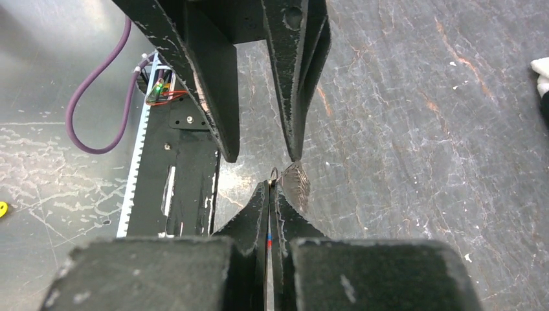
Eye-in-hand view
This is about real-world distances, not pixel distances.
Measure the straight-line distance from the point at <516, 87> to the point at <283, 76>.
52.3 centimeters or so.
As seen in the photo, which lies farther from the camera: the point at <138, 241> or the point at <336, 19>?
The point at <336, 19>.
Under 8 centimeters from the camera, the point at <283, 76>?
No
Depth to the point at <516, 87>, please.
About 46.0 centimeters from the camera.
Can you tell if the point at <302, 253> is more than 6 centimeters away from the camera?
No
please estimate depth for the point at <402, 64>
It's 47.4 centimeters away.
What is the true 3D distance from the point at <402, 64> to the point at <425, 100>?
Roughly 7.3 centimeters in a straight line.
